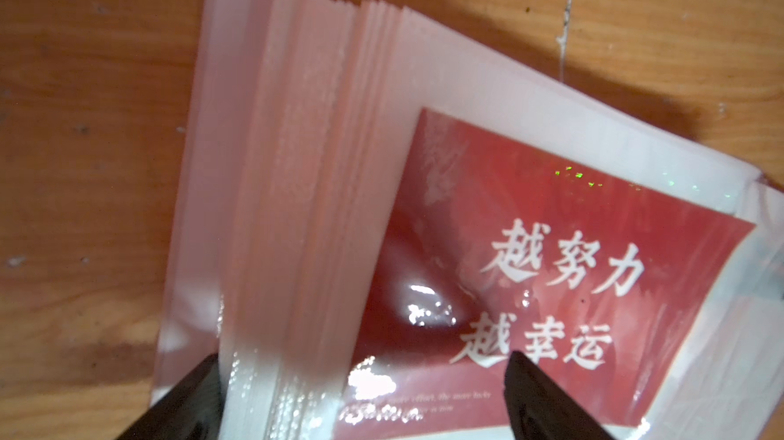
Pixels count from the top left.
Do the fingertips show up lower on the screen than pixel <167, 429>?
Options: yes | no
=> no
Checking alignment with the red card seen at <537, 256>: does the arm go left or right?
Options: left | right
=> right
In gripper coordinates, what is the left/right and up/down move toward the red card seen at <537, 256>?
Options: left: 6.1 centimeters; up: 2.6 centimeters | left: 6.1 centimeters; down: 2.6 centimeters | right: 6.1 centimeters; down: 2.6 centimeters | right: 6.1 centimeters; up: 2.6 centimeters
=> right: 6.1 centimeters; up: 2.6 centimeters
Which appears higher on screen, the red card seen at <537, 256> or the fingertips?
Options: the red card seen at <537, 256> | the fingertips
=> the red card seen at <537, 256>
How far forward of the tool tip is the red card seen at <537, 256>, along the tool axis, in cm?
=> 2.1 centimeters.
